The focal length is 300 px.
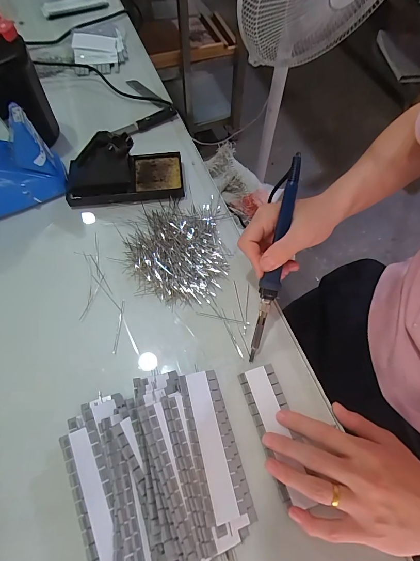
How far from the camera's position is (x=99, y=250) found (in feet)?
1.278

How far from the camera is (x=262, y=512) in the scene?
0.883 ft

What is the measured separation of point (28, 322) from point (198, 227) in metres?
0.233

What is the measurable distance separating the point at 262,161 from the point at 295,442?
1.131 metres

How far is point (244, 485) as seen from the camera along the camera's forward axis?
27.4cm

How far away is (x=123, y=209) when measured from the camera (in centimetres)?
42.3

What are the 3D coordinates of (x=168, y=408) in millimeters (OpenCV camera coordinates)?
(-39, 122, 291)

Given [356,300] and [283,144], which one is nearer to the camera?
[356,300]

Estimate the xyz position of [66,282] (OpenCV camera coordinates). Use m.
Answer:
(-0.173, 0.003, 0.367)

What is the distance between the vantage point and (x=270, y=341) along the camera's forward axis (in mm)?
345

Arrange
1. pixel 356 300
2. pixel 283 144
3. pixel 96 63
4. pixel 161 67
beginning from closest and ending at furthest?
1. pixel 356 300
2. pixel 96 63
3. pixel 161 67
4. pixel 283 144

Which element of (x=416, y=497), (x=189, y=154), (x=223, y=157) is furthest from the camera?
(x=223, y=157)

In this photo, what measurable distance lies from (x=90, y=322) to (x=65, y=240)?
122 mm

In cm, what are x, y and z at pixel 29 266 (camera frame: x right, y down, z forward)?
(-22.3, -1.7, 37.5)

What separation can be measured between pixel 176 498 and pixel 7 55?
1.657ft

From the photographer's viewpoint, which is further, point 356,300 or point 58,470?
point 356,300

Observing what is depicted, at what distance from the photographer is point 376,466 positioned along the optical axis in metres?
0.255

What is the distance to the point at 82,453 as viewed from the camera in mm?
267

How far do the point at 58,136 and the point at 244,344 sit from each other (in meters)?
0.432

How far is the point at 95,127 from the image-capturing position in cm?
58.1

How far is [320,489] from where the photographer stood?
0.253m

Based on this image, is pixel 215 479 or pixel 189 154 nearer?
pixel 215 479
